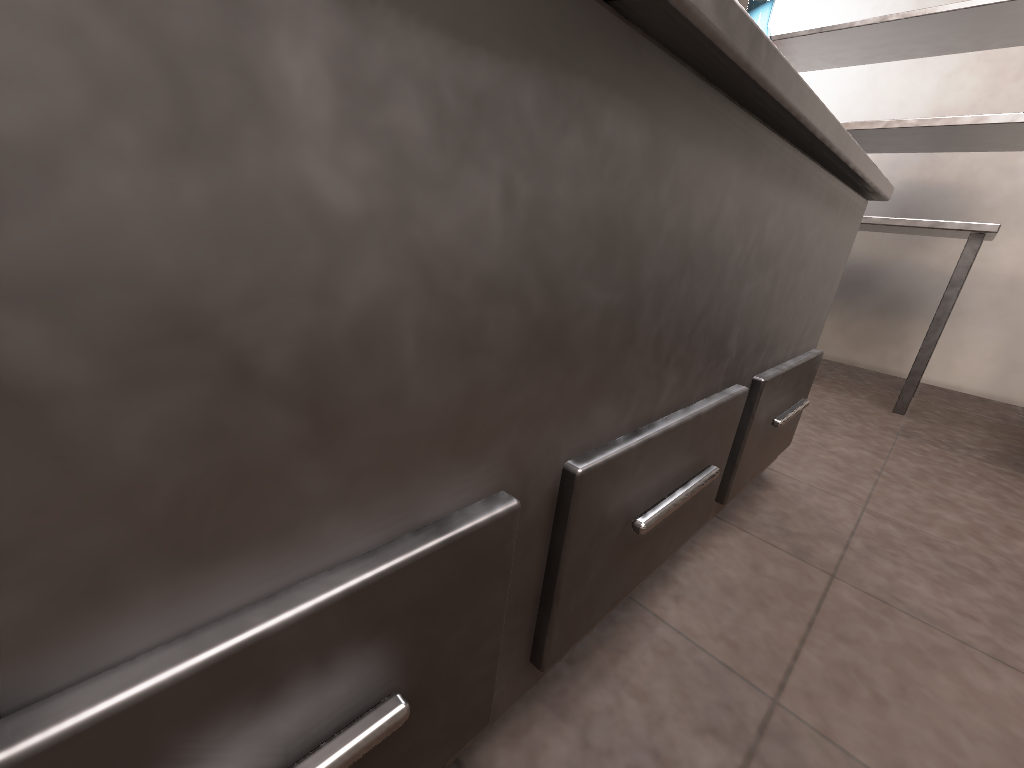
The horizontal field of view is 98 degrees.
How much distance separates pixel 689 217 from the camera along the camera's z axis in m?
0.537

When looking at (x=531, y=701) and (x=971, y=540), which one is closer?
(x=531, y=701)

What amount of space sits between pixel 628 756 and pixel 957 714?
23.53 inches

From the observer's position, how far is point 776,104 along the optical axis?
53.7 centimetres

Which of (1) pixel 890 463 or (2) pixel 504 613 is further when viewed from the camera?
(1) pixel 890 463

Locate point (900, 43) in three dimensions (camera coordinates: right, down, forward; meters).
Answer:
(1.950, -1.709, 2.236)

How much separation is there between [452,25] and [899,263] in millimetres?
3791

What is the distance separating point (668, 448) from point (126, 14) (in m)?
0.668

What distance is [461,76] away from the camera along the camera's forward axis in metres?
0.276

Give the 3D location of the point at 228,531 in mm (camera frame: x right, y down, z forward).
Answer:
(-168, 87, 264)

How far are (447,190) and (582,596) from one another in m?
0.545

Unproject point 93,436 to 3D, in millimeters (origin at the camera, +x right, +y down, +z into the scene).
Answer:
(-193, 24, 206)

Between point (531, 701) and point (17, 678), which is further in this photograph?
point (531, 701)

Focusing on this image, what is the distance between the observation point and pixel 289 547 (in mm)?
296

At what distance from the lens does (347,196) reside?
0.251 meters

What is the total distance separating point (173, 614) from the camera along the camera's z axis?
257 millimetres

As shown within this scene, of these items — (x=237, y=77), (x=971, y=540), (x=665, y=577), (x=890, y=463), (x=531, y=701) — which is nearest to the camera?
(x=237, y=77)

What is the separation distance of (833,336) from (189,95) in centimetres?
397.5

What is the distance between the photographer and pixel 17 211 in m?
0.168

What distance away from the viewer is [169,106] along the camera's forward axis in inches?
7.42

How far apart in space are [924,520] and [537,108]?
168.3cm

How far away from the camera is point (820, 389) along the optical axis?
253.8 centimetres

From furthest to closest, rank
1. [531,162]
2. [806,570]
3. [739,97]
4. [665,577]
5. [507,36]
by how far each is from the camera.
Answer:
[806,570]
[665,577]
[739,97]
[531,162]
[507,36]
